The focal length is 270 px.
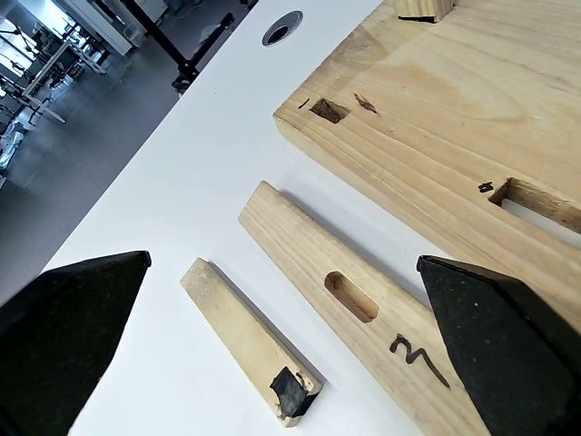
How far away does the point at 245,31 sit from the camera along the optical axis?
1.334 ft

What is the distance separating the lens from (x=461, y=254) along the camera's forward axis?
117 mm

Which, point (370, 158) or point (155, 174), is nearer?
point (370, 158)

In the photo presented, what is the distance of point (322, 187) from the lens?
19.8cm

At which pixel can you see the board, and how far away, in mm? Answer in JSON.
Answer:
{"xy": [454, 119], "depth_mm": 139}

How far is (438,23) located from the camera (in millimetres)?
173

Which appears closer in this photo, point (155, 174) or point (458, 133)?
point (458, 133)

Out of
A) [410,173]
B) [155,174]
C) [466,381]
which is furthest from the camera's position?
[155,174]

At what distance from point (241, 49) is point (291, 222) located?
0.339m

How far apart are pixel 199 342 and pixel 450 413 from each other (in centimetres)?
15.5

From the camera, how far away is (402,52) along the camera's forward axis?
0.178 meters

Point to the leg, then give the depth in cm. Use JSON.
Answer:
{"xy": [354, 301], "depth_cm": 13.6}

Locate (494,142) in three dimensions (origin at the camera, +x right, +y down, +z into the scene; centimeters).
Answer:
(9.1, -4.3, 12.4)

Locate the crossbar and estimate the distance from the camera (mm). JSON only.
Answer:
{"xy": [246, 341], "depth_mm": 159}

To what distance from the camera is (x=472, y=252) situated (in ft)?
0.366

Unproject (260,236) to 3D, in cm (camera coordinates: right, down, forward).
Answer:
(-1.9, -0.1, 17.9)

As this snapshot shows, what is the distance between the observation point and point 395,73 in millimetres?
173

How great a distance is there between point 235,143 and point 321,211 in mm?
148

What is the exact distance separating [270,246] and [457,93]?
13.1 centimetres

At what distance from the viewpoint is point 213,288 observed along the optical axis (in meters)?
0.191
